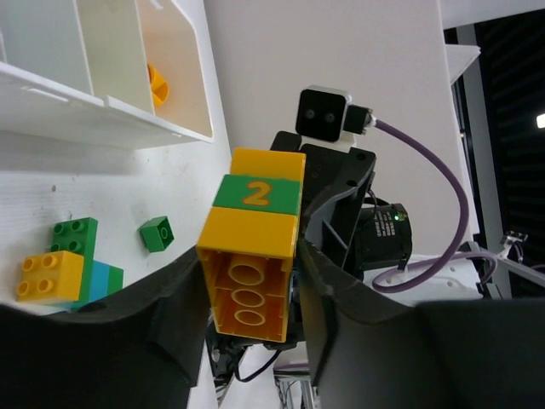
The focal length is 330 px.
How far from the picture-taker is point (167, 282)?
94mm

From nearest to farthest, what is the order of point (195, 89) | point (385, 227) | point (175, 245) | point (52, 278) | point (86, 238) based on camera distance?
point (52, 278) < point (86, 238) < point (385, 227) < point (195, 89) < point (175, 245)

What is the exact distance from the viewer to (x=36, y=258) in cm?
22.5

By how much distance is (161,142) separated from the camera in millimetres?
350

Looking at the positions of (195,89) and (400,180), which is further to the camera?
(400,180)

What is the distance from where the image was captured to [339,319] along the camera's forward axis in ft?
0.247

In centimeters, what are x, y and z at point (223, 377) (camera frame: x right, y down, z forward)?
(-8.1, 26.9, 53.1)

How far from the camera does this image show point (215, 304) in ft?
0.435

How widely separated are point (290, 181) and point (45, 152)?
23.0 centimetres

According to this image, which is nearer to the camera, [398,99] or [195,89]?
[195,89]

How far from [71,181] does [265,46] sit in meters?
0.676

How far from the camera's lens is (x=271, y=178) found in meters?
0.132

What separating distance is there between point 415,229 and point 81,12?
75.4 centimetres

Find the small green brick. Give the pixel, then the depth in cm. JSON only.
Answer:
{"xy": [157, 233], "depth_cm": 36.7}

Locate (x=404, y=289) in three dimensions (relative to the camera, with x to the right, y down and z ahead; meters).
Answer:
(0.146, 0.090, 0.372)

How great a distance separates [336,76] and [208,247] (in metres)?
0.785

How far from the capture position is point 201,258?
4.35 inches

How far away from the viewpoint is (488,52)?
128.44 inches
